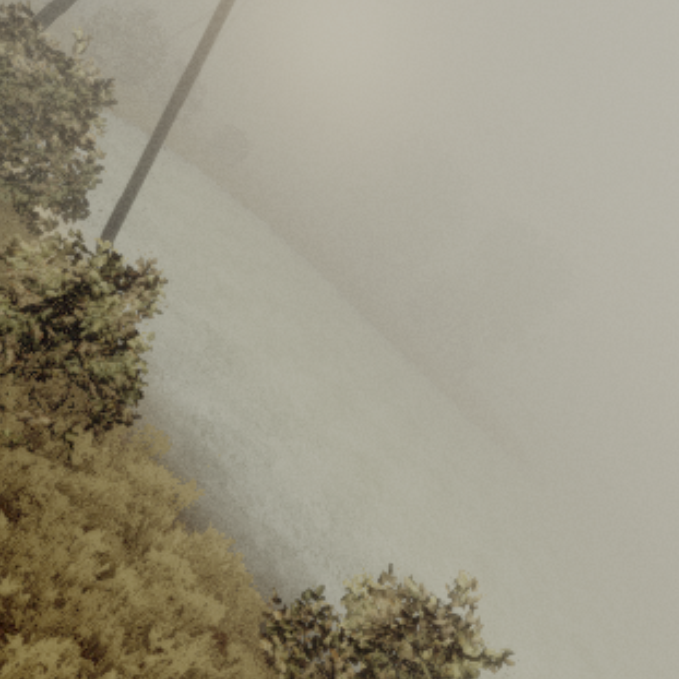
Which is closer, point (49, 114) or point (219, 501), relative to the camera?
point (219, 501)

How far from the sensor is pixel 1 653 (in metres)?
5.63

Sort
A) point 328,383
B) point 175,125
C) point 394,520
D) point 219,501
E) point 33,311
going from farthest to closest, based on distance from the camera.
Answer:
point 175,125, point 328,383, point 394,520, point 219,501, point 33,311

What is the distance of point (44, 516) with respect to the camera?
664 centimetres

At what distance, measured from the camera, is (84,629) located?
6302 millimetres

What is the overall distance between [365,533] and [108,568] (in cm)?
886

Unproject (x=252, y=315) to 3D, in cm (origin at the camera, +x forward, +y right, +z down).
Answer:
(2272, -268, -76)

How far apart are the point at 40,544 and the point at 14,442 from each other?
1.48 meters

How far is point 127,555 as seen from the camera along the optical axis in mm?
7493

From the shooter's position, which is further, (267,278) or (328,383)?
(267,278)

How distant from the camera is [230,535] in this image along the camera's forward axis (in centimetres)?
1028

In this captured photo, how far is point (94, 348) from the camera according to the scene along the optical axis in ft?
25.0

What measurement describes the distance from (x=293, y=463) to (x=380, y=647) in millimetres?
8456

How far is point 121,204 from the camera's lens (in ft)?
49.9

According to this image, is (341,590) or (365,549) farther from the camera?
(365,549)

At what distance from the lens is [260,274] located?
1167 inches

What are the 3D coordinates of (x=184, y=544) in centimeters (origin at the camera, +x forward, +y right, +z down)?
(832, -175, 237)

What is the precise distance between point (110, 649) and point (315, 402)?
14.3m

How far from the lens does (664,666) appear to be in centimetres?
3407

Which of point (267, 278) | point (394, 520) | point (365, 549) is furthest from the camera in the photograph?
point (267, 278)

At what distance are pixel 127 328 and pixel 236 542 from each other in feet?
13.3
